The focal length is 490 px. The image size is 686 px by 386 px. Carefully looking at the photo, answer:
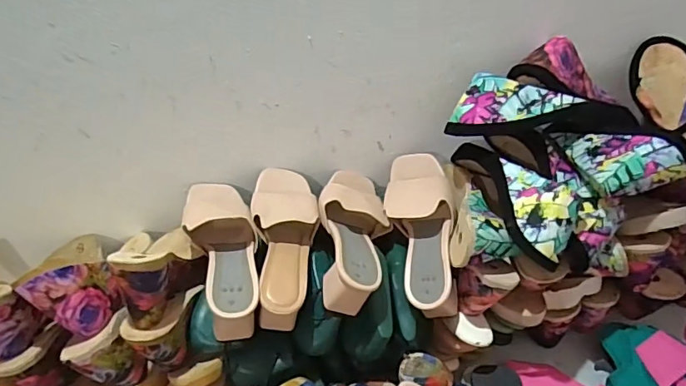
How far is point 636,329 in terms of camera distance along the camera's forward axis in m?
0.647

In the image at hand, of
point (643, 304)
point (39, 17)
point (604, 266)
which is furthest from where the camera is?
point (643, 304)

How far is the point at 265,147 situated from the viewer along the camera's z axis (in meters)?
0.688

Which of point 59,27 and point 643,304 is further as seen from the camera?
point 643,304

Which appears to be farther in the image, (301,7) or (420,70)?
(420,70)

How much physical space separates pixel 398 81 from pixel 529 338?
40.4cm

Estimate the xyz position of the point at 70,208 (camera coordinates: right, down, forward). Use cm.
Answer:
(-39.4, 2.2, 70.5)

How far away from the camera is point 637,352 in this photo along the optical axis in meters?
0.622

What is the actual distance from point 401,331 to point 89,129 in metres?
0.469

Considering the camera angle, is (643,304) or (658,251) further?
(643,304)

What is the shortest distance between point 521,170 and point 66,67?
1.814ft

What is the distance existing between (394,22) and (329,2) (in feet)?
0.289

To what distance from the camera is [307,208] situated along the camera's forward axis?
0.640m

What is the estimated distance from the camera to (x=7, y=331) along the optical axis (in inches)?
20.29

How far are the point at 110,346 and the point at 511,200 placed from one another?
486mm

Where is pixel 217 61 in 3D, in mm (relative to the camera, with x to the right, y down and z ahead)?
(-153, -160, 594)

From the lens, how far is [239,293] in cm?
54.6

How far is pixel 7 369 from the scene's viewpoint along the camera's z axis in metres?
0.528

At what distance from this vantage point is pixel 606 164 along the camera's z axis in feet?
1.822

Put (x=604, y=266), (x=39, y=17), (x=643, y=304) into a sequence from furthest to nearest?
(x=643, y=304) > (x=604, y=266) > (x=39, y=17)

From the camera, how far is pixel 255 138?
0.676m

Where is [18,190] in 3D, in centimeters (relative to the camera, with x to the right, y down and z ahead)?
(-45.9, -0.4, 69.0)
